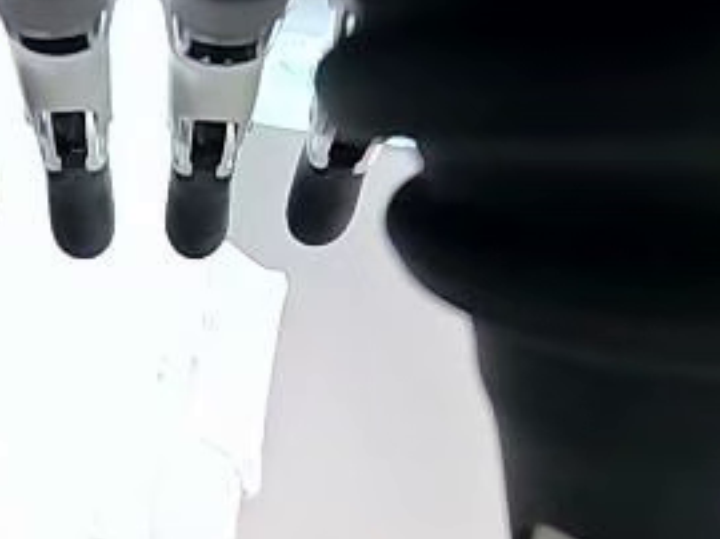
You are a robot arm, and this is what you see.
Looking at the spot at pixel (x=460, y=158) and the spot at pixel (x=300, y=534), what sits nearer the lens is the spot at pixel (x=460, y=158).
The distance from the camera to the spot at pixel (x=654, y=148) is 0.059 metres.
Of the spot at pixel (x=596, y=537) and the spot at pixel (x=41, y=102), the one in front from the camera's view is the spot at pixel (x=596, y=537).
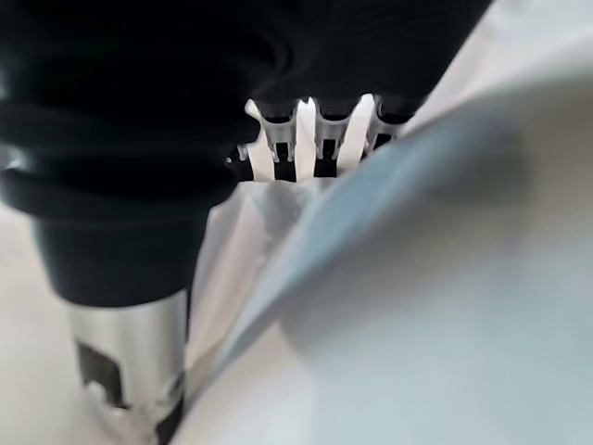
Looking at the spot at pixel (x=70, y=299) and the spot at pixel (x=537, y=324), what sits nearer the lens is the spot at pixel (x=70, y=299).
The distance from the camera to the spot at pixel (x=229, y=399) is 0.093 metres.
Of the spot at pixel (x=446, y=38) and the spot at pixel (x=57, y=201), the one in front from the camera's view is the spot at pixel (x=57, y=201).
